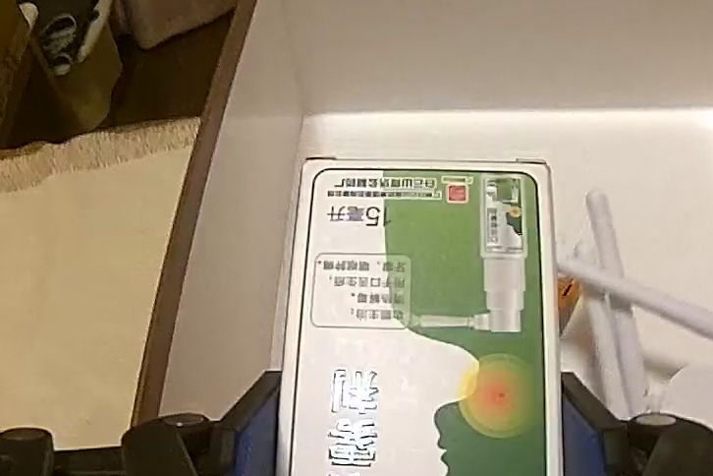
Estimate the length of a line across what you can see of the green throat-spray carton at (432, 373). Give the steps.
Real span ~ 5.1 cm
Edges: (283, 373), (558, 373)
Span in pixels = 558 - 283 = 275 px
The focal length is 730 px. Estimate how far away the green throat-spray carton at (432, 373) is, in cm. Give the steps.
Distance from the camera = focal length * real span / span in pixels = 730 * 5.1 / 275 = 13.5 cm
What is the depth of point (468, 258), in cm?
14.2
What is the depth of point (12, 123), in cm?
94.8
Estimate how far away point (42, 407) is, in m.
0.589
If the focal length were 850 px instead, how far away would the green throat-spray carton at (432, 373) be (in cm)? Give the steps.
Distance from the camera = focal length * real span / span in pixels = 850 * 5.1 / 275 = 15.8 cm
